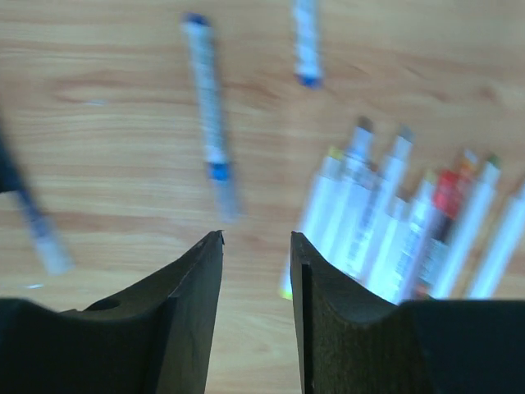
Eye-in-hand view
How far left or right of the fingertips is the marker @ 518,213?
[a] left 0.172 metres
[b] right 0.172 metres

b

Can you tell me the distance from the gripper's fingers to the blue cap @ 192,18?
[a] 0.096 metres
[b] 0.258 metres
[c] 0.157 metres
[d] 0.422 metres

c

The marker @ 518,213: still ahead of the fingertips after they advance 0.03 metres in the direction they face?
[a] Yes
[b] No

a

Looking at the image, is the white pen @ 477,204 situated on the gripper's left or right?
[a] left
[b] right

b

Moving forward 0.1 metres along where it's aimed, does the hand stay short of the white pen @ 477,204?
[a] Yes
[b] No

b

